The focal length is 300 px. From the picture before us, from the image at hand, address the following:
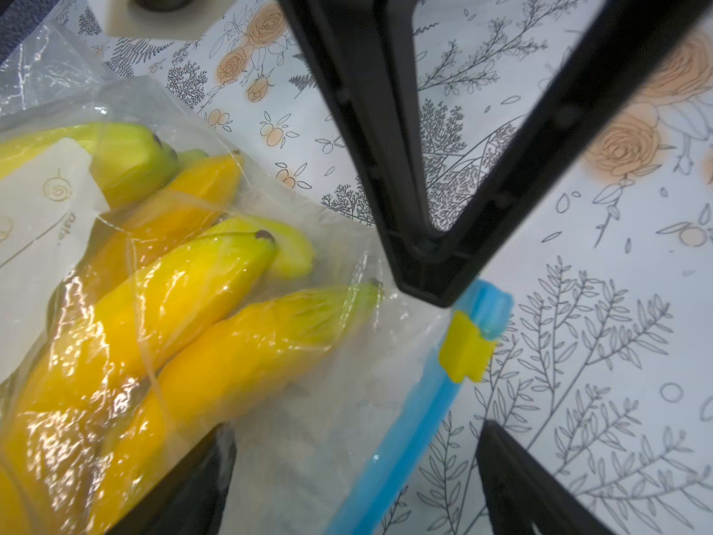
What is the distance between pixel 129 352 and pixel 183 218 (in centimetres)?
6.1

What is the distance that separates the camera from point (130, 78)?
26.4cm

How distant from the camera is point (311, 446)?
5.56 inches

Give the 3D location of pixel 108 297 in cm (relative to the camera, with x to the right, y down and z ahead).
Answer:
(-10.5, 1.2, 12.5)

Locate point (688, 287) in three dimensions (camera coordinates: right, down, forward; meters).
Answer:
(0.124, 0.007, 0.114)

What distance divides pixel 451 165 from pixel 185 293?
0.136 m

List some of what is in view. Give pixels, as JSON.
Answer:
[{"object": "yellow slider", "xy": [468, 347]}]

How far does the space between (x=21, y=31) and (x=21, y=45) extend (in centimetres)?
4.4

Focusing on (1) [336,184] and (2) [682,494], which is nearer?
(2) [682,494]

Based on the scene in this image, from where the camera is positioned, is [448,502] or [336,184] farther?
[336,184]

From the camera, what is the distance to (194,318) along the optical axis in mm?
120

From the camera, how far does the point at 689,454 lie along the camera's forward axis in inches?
4.08

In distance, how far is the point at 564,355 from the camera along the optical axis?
12.1 cm

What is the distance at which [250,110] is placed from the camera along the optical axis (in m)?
0.209

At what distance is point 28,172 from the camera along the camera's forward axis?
0.146 m

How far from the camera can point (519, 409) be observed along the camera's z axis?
4.76 inches

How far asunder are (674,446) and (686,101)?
5.10 inches

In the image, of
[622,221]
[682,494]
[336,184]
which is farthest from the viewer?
[336,184]
